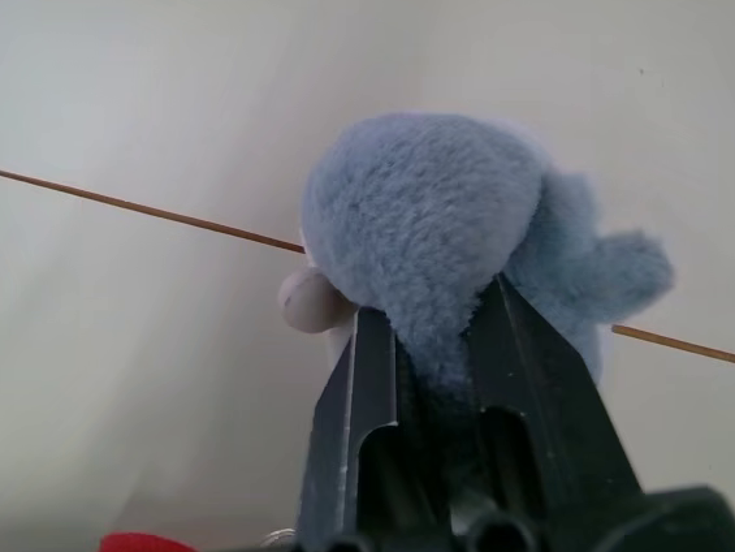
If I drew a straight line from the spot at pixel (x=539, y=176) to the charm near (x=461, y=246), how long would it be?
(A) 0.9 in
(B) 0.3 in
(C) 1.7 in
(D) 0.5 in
(A)
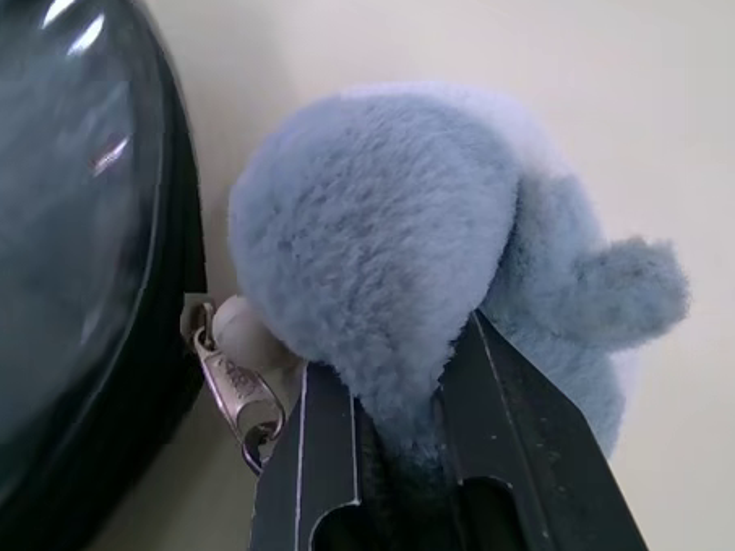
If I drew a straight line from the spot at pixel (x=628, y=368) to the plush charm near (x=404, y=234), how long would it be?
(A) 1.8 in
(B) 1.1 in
(A)
